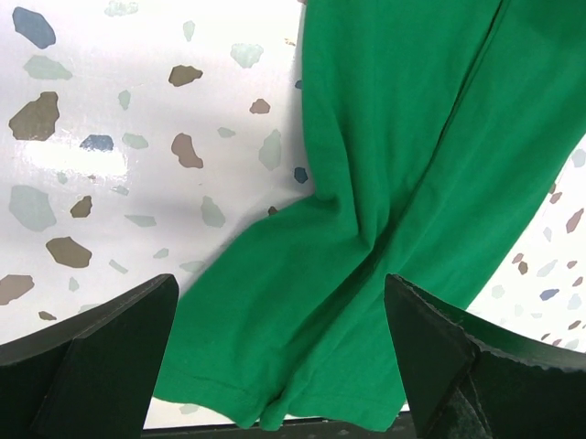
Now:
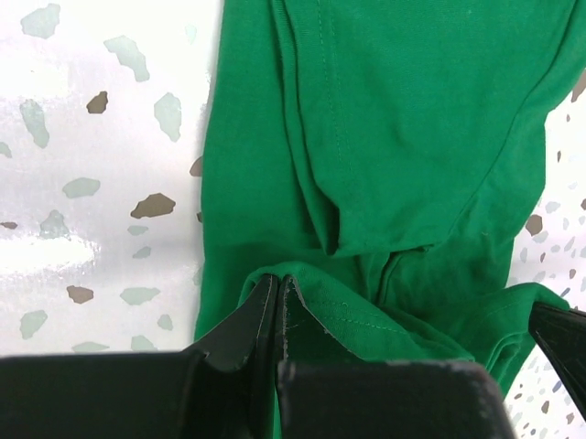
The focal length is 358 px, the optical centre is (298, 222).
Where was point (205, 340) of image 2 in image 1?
on the gripper
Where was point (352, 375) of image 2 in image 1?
on the gripper
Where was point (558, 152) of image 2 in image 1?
out of view
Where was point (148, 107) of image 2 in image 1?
out of view
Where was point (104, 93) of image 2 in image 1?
out of view
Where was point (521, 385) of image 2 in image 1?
on the gripper
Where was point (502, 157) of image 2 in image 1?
out of view
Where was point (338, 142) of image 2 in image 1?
out of view
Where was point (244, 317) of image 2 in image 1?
on the gripper
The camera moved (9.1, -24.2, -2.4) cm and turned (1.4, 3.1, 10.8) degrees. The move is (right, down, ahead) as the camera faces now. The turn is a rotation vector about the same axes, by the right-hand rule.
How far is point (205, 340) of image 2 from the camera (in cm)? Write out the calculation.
In image 1: it moves with the camera, so can't triangulate
Depth ≈ 8.0 cm
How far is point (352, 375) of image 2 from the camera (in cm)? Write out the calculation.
In image 1: it moves with the camera, so can't triangulate
Depth ≈ 3.2 cm
